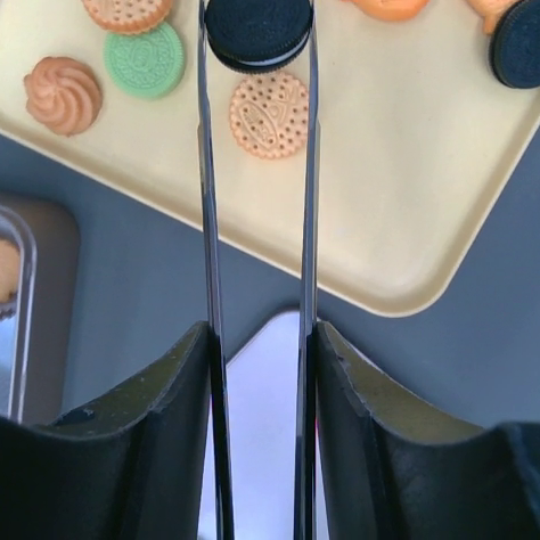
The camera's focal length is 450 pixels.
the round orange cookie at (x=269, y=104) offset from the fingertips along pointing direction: 0.15 m
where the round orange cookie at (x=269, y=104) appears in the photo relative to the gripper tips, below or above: above
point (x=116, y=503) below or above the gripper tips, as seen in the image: below
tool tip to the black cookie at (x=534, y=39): 0.22 m
